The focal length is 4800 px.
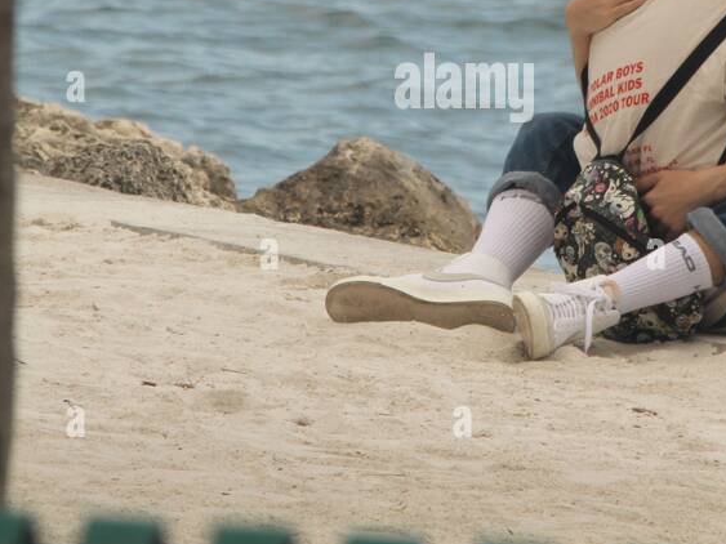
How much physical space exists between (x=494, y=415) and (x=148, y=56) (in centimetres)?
1841

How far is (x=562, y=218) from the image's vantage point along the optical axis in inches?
491

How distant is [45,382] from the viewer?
1126 centimetres

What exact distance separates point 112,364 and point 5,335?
5.71m

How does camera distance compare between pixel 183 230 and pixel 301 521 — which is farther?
pixel 183 230

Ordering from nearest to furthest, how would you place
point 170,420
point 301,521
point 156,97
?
point 301,521, point 170,420, point 156,97

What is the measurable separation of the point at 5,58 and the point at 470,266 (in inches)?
265

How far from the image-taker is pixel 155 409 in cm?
1086

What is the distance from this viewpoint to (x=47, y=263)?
1395 centimetres

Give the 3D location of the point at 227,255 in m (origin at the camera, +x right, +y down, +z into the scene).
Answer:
(-0.41, -0.05, 14.38)

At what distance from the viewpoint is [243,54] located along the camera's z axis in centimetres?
2950

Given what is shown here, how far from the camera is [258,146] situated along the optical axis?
24962mm

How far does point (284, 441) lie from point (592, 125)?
93.9 inches

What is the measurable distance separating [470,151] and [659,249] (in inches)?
503

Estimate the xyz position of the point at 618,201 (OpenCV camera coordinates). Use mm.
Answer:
(652, -179, 12246)

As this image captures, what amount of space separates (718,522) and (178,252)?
5.27 meters

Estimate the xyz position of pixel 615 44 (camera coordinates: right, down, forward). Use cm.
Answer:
(64, -58, 1219)

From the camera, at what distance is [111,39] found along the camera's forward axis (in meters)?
30.0

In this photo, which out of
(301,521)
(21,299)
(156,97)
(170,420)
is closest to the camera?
(301,521)

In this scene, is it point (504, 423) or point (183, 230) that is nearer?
point (504, 423)

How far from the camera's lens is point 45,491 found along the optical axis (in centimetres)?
931

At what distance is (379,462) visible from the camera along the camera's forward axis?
10.1 m

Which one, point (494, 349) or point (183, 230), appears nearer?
point (494, 349)
